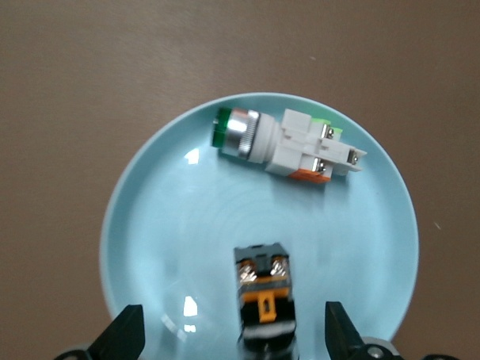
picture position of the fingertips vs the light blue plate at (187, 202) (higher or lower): lower
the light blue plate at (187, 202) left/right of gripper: left
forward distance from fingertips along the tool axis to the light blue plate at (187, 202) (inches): 1
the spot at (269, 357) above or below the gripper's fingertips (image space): below
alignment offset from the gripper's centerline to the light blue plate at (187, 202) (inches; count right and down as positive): [-1, -2]
